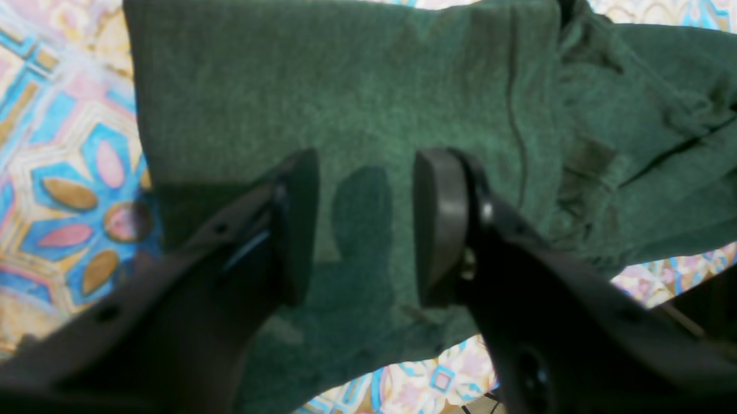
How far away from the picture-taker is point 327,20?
0.15 metres

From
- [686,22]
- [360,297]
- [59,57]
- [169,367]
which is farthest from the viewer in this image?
[686,22]

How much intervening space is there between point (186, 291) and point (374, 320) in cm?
13.3

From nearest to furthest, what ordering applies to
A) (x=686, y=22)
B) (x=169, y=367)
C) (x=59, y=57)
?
1. (x=169, y=367)
2. (x=59, y=57)
3. (x=686, y=22)

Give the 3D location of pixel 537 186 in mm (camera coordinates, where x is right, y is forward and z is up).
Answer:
(92, 201, 11)

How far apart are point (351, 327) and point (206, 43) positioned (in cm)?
14.0

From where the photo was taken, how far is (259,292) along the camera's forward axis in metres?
0.09

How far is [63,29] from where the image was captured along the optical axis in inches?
5.38

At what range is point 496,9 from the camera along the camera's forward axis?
0.582 feet

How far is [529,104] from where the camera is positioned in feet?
0.62

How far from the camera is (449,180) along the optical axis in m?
0.09

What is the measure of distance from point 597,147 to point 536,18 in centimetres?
8.3

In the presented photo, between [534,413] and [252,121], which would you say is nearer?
[534,413]

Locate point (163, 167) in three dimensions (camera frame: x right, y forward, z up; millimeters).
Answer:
(-81, 149, 16)

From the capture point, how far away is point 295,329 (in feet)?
0.58

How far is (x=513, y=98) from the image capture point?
184mm

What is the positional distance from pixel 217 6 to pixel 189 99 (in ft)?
0.12

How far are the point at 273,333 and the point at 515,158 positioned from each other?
0.15m

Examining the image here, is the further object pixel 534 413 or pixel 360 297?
pixel 360 297

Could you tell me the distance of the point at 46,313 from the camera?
147mm

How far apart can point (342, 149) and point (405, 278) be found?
0.07 meters

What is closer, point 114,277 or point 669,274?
point 114,277

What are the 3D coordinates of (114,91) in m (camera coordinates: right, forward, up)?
(-0.098, 0.144, 0.045)
